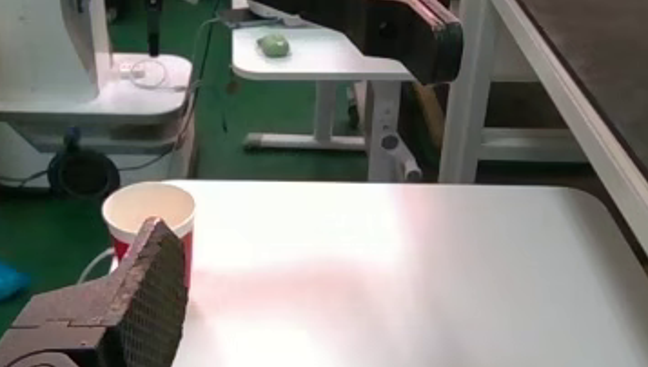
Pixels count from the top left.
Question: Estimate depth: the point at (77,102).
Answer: The estimated depth of the point at (77,102) from the camera is 7 feet.

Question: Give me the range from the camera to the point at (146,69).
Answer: From the look of it, the point at (146,69) is 7 feet from the camera.

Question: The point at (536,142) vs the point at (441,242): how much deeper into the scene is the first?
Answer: Measured from the camera, the point at (536,142) sits behind the point at (441,242) by 1 foot.

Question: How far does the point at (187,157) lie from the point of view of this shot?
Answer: The point at (187,157) has a depth from the camera of 7 feet.

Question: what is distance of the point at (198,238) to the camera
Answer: The camera sees the point at (198,238) at a depth of 3 feet.

